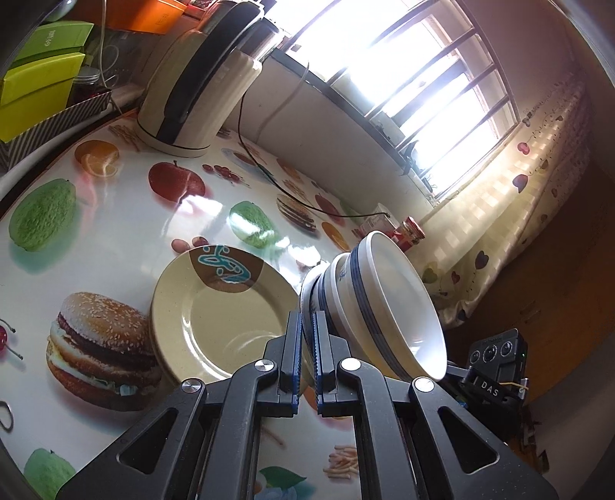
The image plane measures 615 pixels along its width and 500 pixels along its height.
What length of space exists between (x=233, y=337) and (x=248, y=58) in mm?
330

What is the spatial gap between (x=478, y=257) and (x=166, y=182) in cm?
87.7

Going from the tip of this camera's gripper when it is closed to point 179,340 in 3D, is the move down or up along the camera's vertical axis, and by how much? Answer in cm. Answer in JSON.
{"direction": "down", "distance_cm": 2.1}

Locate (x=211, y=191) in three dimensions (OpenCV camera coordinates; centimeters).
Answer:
(-13.0, -9.2, 29.9)

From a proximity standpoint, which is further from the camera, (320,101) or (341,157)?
(341,157)

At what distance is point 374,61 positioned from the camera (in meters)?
0.46

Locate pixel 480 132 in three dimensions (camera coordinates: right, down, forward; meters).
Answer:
(0.601, -0.432, 0.560)

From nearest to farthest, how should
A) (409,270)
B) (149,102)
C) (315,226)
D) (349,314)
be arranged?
(349,314)
(409,270)
(149,102)
(315,226)

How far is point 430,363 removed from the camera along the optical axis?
0.13 m

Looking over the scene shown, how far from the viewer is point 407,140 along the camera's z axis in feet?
1.92

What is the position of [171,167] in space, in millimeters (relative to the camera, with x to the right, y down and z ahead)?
(-183, -125, 269)

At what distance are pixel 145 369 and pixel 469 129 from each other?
93.5 cm

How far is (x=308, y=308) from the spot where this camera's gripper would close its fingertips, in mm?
7

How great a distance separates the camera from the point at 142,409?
0.11 metres

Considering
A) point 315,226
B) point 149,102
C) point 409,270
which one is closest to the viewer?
point 409,270

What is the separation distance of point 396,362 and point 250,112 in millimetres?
567

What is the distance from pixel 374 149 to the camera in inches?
23.21

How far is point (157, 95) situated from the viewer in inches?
8.62

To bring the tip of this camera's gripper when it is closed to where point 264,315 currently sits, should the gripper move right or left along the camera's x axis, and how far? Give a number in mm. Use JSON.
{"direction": "left", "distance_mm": 37}

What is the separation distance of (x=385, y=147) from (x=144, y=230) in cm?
62.1

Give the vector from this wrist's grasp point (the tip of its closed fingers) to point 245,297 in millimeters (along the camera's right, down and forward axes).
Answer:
(-54, 0, 76)

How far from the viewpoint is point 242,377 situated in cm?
7.1

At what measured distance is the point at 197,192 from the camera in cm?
27.8

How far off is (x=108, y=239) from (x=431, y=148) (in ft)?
2.80

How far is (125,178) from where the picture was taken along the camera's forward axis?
0.660 ft

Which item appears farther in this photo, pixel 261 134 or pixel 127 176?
pixel 261 134
